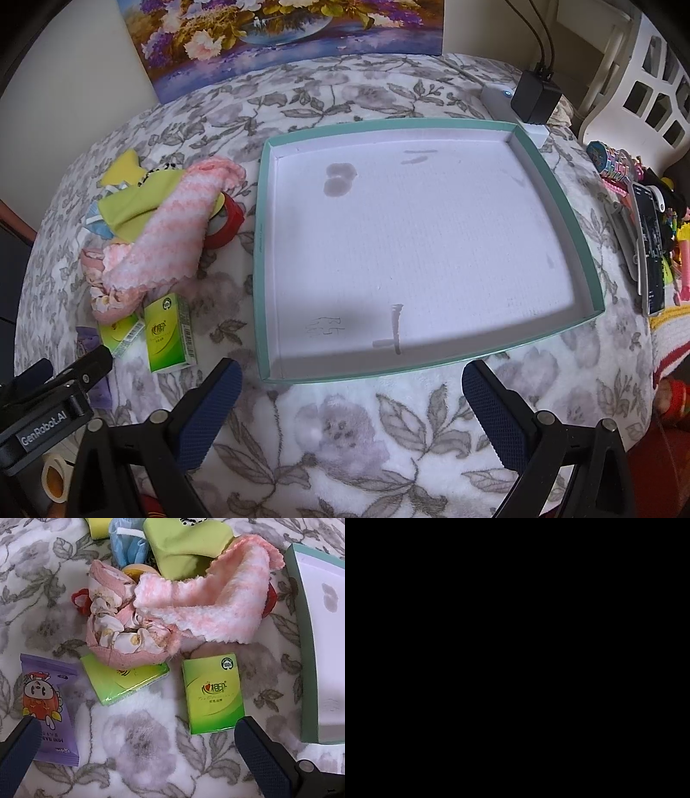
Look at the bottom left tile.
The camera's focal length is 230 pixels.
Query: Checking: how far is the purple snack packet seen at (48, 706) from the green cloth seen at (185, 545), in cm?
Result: I get 17.9 cm.
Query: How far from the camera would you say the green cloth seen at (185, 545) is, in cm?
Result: Maybe 17.5 cm.
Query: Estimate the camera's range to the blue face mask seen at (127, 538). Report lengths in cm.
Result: Maybe 16.0 cm.
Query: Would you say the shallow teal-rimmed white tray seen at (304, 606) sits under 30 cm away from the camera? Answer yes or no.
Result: Yes.
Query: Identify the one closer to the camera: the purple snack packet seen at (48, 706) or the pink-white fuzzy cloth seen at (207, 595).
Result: It looks like the purple snack packet is nearer.
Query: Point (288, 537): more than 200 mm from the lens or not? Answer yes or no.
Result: Yes.
